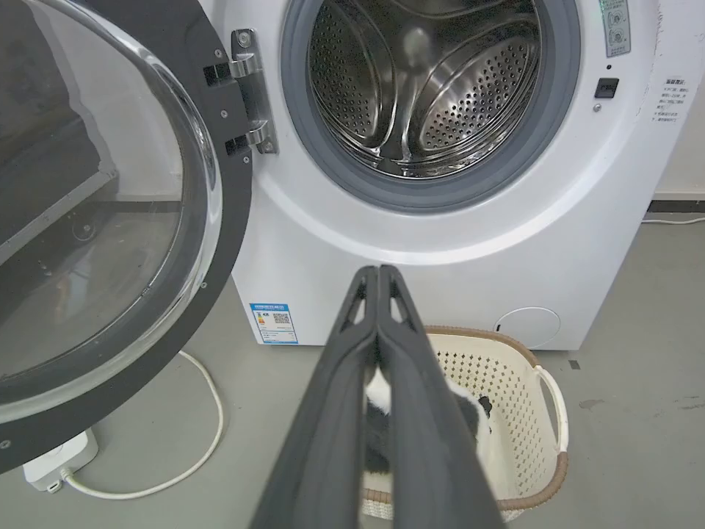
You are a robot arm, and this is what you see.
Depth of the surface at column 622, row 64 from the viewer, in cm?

The camera is 35.0 centimeters from the surface at column 622, row 64.

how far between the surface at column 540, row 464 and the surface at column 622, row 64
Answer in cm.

Estimated: 47.5 centimeters.

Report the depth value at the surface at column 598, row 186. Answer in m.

0.419 meters or so.

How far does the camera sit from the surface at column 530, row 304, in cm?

The surface at column 530, row 304 sits about 55.8 centimeters away.

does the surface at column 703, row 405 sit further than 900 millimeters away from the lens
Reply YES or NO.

NO

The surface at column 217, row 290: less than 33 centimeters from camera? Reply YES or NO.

NO

